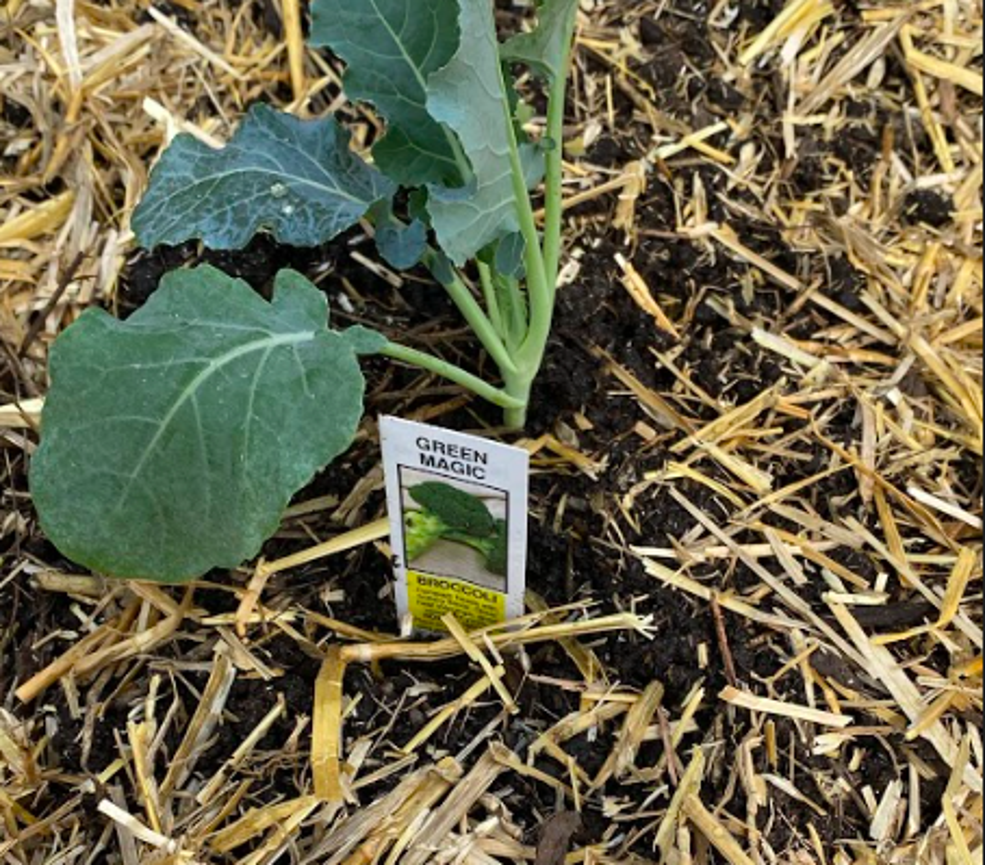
Input: Estimate the distance that separates the white plant tag at (456, 525) and the green leaf at (192, 423). A rough figure will do. Spell it out.
Output: Ten centimetres
Input: Work out how far the plant stem at (454, 376) is from the camera's viewpoint. A rough figure will do. Spell it out.
Output: Seventy centimetres
Input: depth from camera for the white plant tag
A rough figure will do. Spell it out.
Output: Sixty-six centimetres
